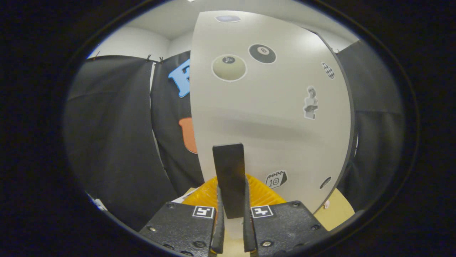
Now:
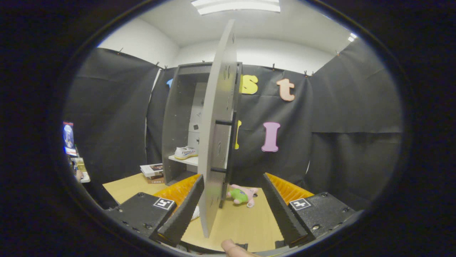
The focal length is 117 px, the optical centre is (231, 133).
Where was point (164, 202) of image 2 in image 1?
on the gripper
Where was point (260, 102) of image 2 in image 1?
hidden
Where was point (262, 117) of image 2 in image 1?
hidden
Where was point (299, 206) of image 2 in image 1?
on the gripper
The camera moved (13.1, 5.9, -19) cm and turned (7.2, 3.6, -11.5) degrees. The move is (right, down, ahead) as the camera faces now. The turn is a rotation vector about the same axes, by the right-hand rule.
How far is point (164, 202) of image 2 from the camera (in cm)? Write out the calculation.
Match in image 1: it moves with the camera, so can't triangulate
Depth ≈ 6.5 cm
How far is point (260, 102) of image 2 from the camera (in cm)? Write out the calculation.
Match in image 1: hidden, so can't triangulate
Depth ≈ 103.8 cm
